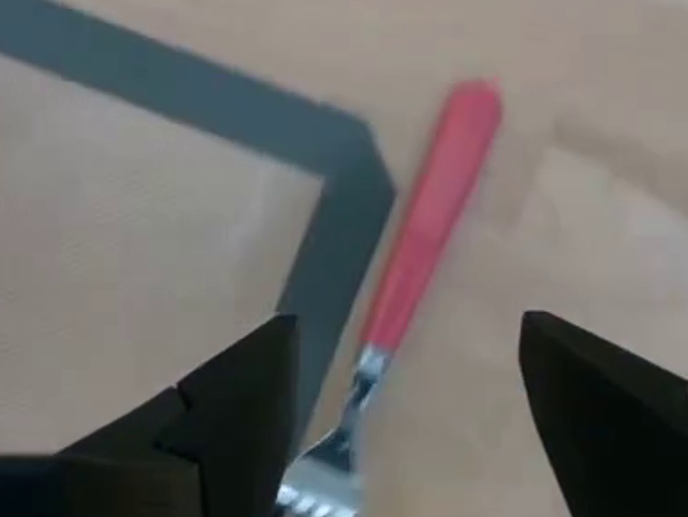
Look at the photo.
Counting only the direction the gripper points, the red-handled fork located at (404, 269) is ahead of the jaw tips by 4 inches.
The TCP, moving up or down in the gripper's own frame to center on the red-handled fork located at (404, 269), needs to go 1 inch down.
